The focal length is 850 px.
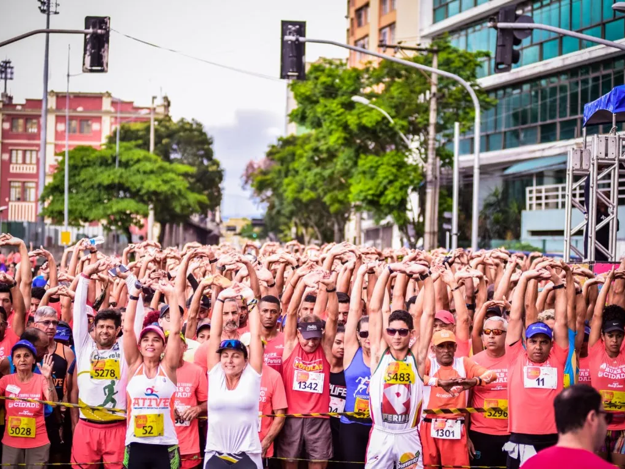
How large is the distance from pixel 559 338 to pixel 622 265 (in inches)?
83.9

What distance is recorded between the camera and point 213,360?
6.99m

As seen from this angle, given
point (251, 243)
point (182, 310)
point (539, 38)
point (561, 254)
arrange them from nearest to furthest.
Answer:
point (182, 310) < point (251, 243) < point (561, 254) < point (539, 38)

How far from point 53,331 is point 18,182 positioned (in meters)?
74.1

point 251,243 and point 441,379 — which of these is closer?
point 441,379

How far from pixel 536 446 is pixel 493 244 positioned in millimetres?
27644

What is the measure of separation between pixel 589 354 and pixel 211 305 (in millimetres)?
4051

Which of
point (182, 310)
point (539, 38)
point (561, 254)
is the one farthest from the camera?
point (539, 38)

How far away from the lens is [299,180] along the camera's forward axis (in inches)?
1762

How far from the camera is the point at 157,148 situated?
65.2 m

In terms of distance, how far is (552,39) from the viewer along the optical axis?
32.9 metres

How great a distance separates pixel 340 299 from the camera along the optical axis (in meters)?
9.34

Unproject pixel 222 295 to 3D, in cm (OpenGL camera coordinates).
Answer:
(-77, -53, -729)

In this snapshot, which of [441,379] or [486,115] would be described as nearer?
[441,379]

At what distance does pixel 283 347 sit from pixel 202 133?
59.8 m

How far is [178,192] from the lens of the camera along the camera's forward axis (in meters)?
49.9

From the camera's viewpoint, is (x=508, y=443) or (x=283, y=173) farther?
(x=283, y=173)

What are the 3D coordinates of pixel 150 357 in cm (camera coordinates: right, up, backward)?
(-133, -101, -694)

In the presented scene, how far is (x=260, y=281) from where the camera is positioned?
9679 millimetres

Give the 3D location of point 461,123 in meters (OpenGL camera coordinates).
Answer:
(5.40, 4.04, -30.95)

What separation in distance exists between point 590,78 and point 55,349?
26358mm

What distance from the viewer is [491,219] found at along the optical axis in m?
35.8

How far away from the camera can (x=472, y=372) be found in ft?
25.4
